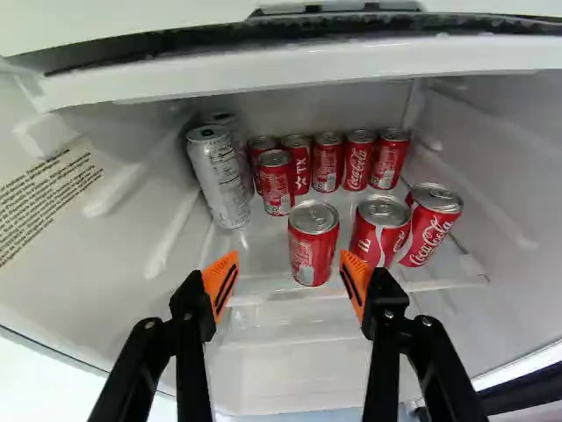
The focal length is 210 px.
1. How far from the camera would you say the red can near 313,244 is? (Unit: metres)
0.217 m
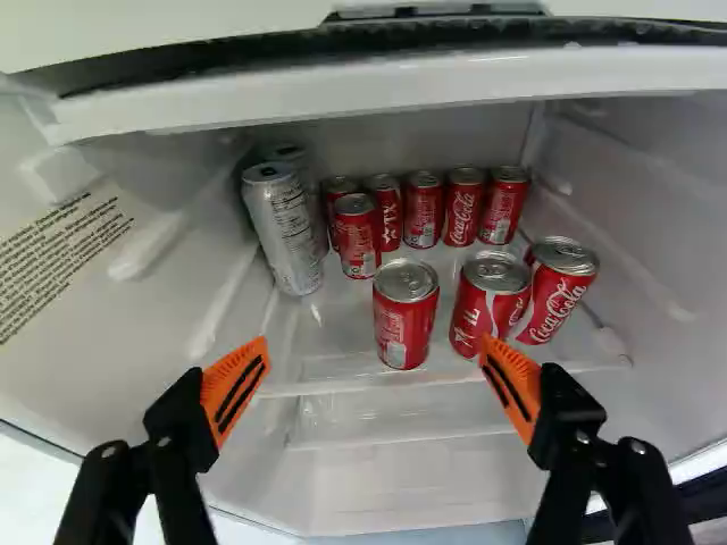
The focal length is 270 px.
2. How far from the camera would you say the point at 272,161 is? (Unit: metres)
0.306 m
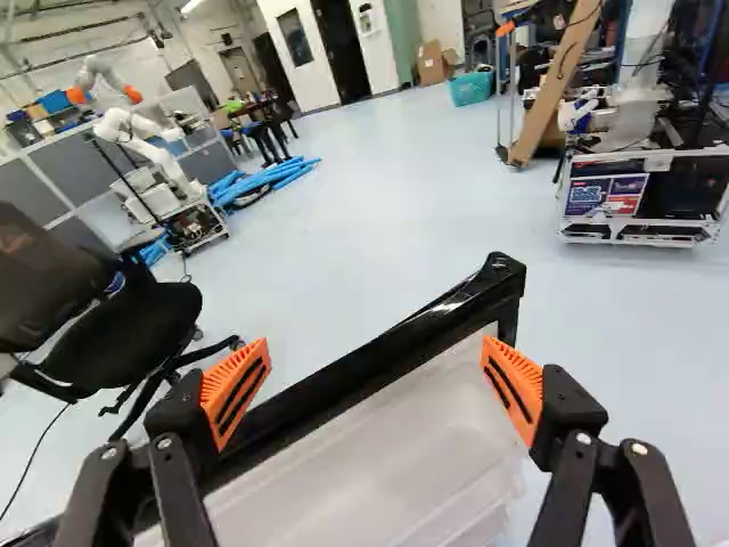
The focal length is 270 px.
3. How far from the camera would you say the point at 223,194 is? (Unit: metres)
3.094 m
